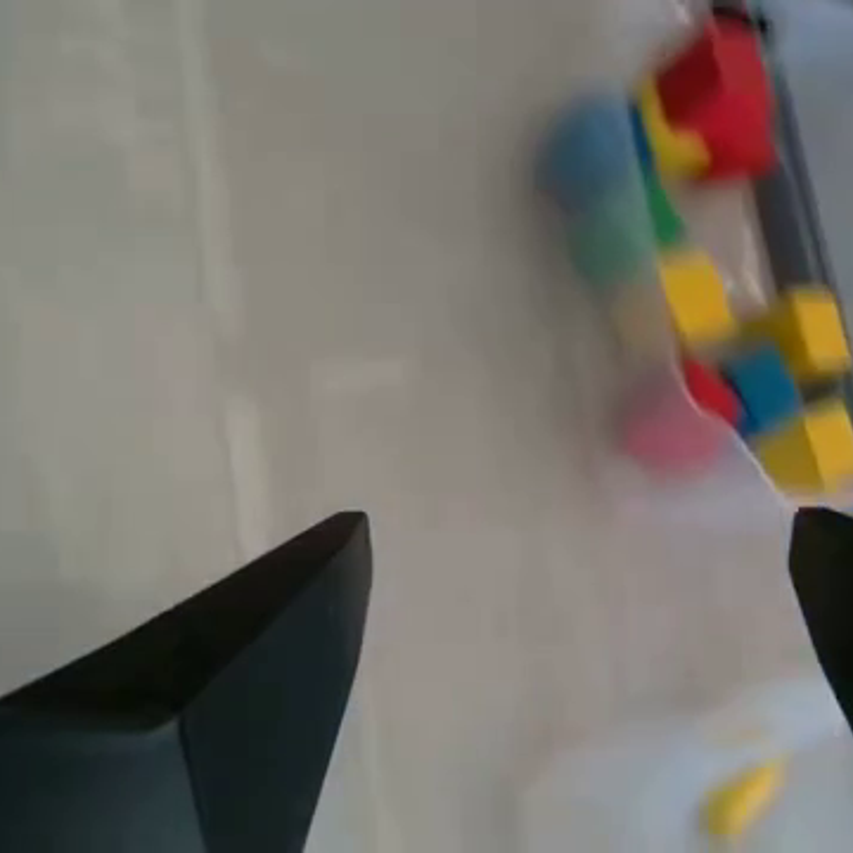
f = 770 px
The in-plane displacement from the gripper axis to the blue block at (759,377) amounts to 3.4 inches to the right and 1.2 inches down.
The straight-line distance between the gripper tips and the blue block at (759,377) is 8.3 inches.
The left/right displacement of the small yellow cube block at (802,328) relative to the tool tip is 4.4 inches to the right.
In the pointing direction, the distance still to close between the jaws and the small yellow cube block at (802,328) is 8.6 inches.
